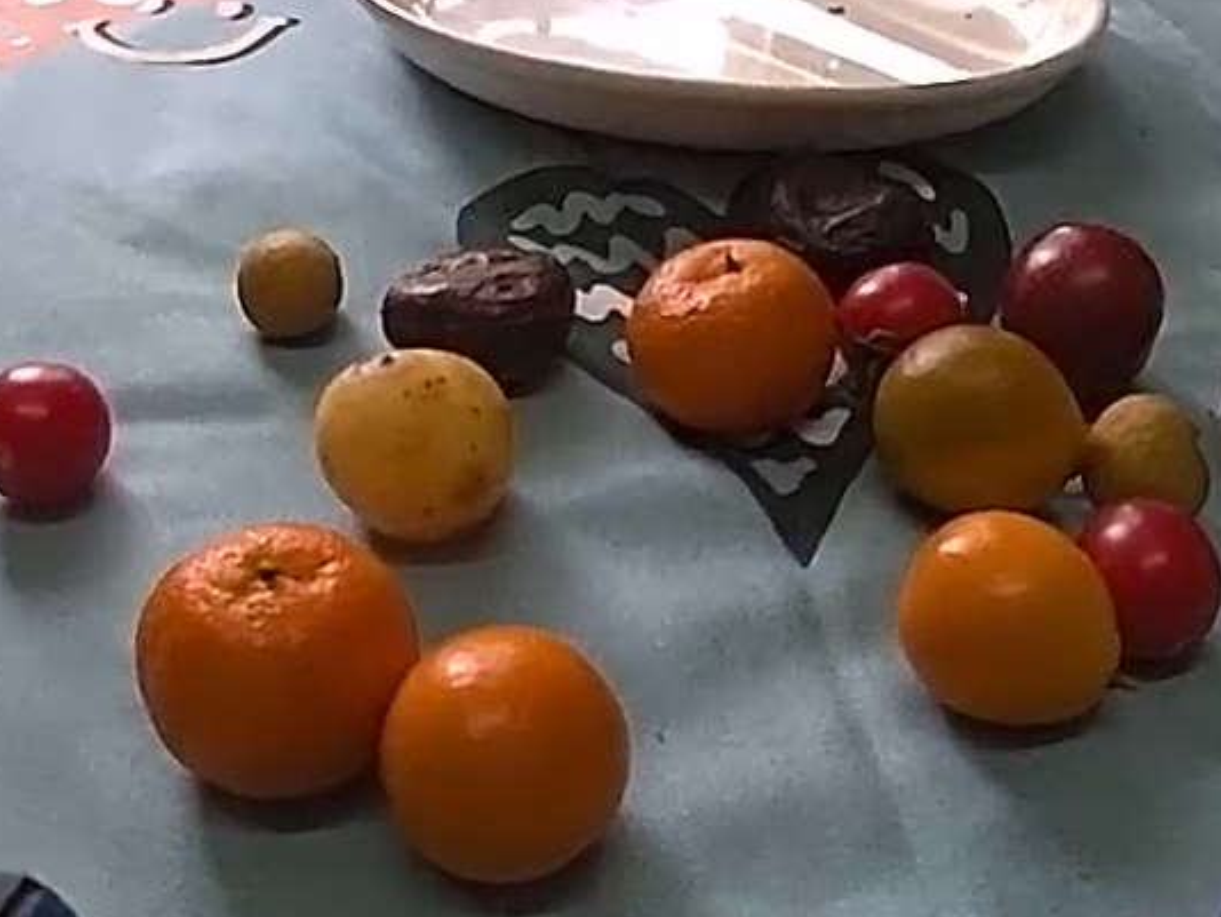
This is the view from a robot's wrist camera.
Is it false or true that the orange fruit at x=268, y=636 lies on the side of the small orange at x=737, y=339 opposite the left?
false
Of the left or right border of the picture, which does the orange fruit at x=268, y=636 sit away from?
right
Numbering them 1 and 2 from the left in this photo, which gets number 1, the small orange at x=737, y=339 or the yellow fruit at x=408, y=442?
the yellow fruit
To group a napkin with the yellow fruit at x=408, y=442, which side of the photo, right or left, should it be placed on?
left
